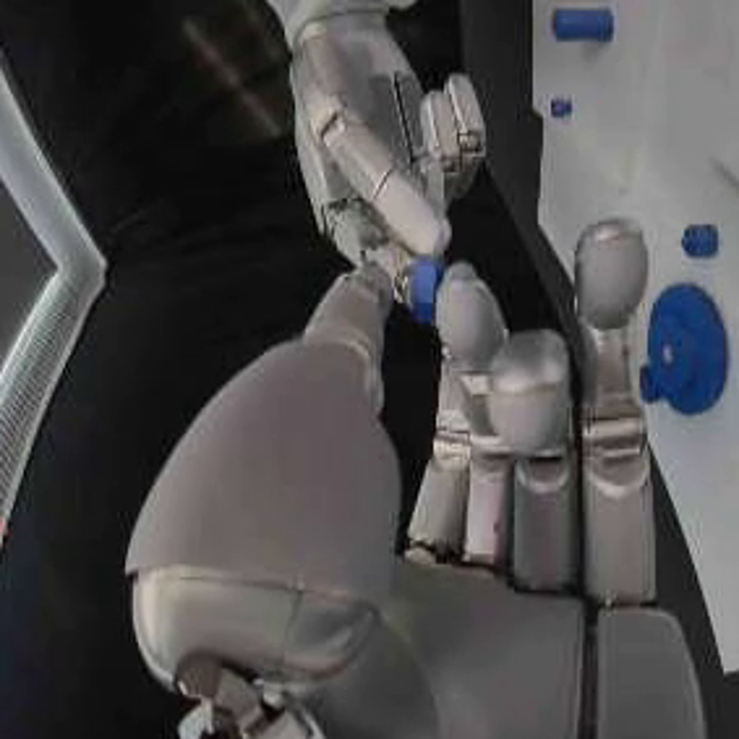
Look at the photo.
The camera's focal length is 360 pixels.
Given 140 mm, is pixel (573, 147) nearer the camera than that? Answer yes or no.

No.

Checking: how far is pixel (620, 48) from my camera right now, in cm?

The distance between the lens and pixel (620, 48) is 14.7 cm.

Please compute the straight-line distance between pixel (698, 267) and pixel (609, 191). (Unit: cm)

The estimated distance from pixel (609, 191) to pixel (698, 267) is 10.1 cm.

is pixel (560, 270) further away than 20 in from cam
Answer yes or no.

No.

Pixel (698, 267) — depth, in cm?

Pixel (698, 267) has a depth from the camera of 13.2 cm.

